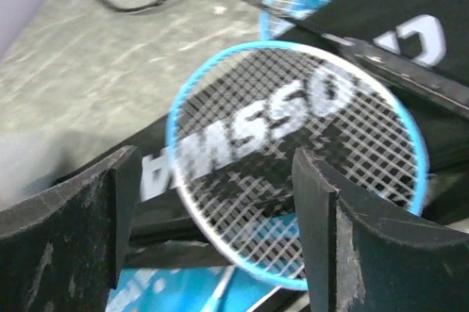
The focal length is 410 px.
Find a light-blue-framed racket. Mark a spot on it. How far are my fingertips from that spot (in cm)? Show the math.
Where the fingertips would meet: at (217, 158), depth ≈ 14.9 cm
Light-blue-framed racket: at (276, 98), depth ≈ 40.3 cm
Forward = object depth - fingertip depth = 40.3 - 14.9 = 25.4 cm
Right of the fingertips ≈ 4.9 cm
Down from the fingertips ≈ -2.6 cm
Total distance = √(forward² + right² + down²) = √(25.4² + 4.9² + (-2.6)²) = 26.0 cm
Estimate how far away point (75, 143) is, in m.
0.523
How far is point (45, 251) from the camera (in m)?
0.071
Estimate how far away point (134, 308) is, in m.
0.393
